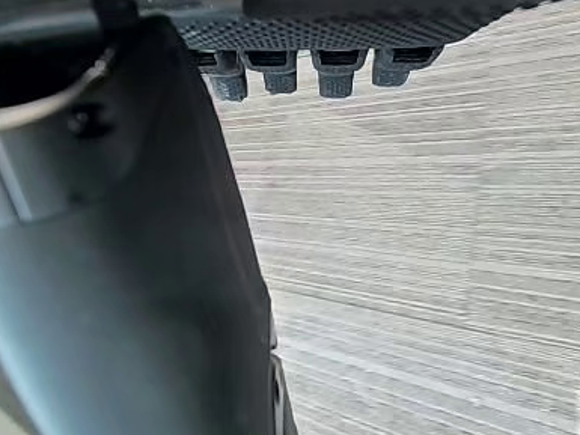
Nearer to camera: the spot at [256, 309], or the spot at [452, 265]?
The spot at [256, 309] is the nearer one.

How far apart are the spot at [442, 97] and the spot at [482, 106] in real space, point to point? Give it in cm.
Looks like 7.3 centimeters.

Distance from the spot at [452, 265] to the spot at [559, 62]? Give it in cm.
Straight line: 33.9 centimeters.

